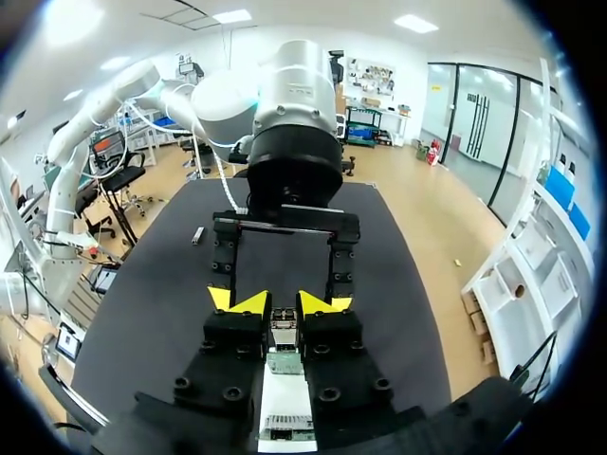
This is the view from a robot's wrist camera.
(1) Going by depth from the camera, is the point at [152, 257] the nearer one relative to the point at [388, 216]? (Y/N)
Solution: Y.
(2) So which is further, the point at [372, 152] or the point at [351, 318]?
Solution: The point at [372, 152].
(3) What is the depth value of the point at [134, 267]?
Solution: 35.0 cm.
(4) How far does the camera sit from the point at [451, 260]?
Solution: 124.6 cm.
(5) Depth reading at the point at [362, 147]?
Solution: 324.9 cm.
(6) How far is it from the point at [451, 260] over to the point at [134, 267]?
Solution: 193.4 cm.
